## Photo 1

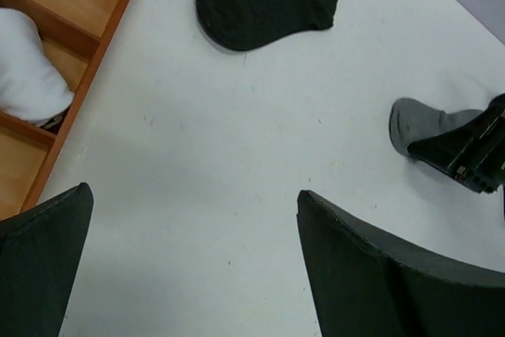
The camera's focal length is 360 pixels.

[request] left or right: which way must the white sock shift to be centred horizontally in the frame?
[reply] Right
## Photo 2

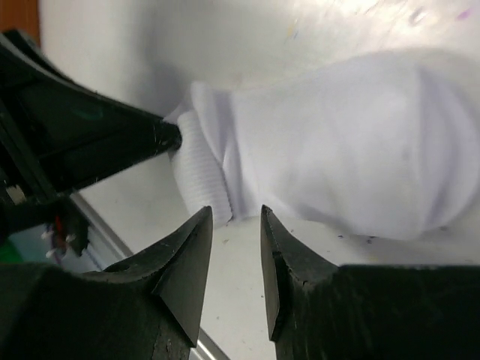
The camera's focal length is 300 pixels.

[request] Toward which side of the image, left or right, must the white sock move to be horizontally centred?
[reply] Left
